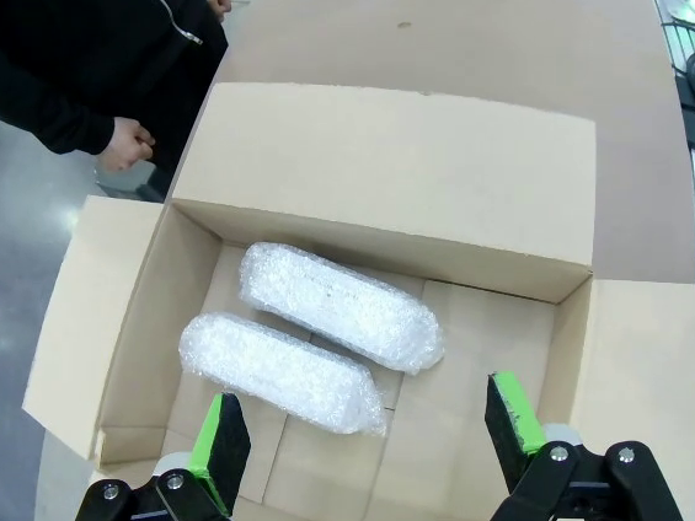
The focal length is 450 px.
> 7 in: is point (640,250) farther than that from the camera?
Yes
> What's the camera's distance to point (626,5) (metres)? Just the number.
0.458
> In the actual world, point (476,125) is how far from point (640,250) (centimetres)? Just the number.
21.8
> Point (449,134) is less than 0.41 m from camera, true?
Yes
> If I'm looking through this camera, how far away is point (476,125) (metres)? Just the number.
0.322
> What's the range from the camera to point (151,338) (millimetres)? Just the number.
374
